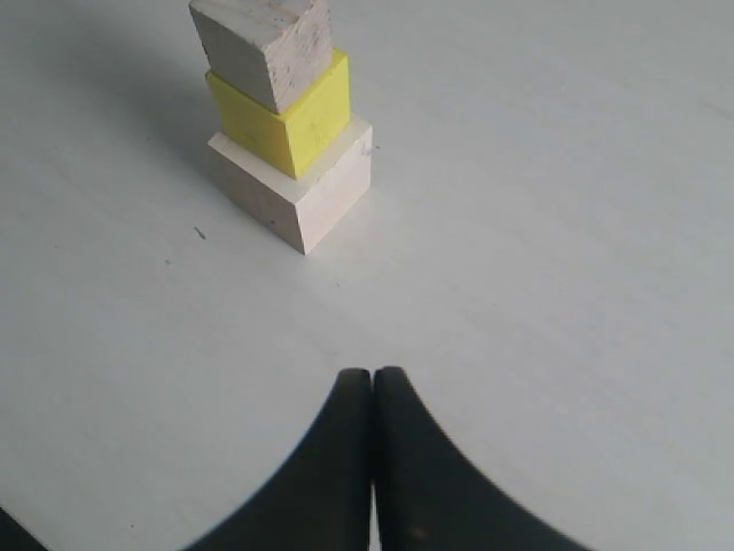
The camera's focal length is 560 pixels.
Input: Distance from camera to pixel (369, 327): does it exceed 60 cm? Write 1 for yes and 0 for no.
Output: 0
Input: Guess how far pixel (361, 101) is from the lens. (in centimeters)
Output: Roughly 49.4 cm.
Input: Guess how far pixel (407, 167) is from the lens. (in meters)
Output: 0.465 m.
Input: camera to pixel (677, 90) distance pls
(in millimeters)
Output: It's about 502 mm away.
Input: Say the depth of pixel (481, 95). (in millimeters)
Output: It's 498 mm away.
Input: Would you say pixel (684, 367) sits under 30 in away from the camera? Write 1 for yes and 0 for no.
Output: 1
